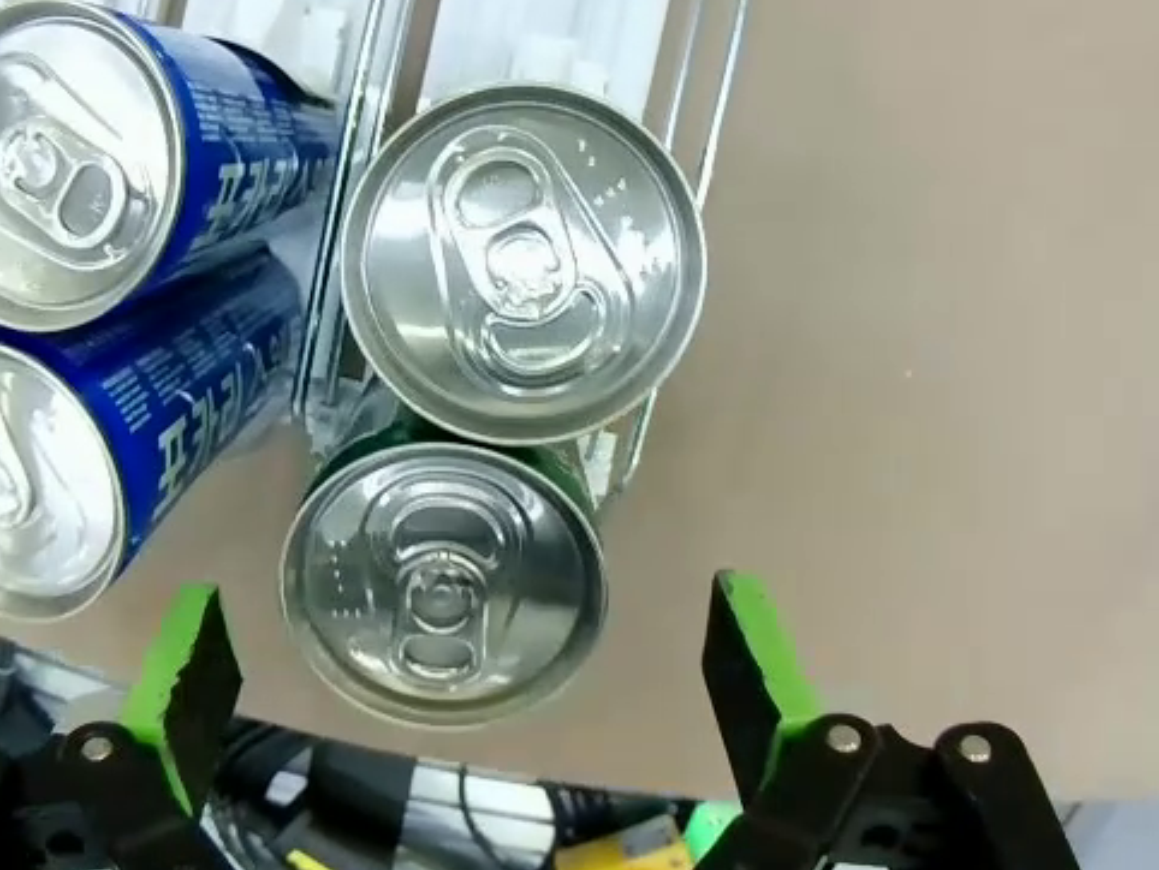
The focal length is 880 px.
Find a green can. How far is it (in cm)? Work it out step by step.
Pixel: (443, 565)
Endpoints: (294, 522), (603, 622)
Size in pixels = sqrt((603 - 294)**2 + (622 - 522)**2) = 325 px
True size ~ 5.1 cm
Depth = focal length * true size / size in pixels = 880 * 5.1 / 325 = 13.8 cm
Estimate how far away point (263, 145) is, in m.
0.160
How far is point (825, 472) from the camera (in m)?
0.275
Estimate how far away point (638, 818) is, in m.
0.470
